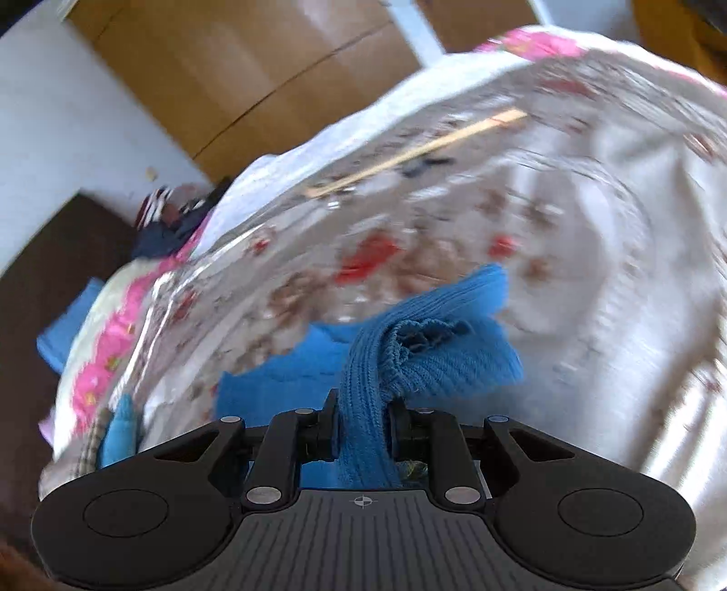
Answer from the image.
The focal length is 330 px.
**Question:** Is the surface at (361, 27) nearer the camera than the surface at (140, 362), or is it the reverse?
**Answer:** The surface at (140, 362)

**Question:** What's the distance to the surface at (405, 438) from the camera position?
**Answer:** 0.09 m

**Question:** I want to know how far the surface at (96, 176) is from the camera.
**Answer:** 1.28 m

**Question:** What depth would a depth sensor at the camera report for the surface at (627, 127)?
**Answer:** 0.29 m

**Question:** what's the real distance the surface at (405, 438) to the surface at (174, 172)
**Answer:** 2.42 m

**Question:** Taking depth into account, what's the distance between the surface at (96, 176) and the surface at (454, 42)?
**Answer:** 2.54 m

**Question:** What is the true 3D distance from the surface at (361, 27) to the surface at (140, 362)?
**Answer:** 2.03 m

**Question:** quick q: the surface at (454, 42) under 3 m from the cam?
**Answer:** Yep

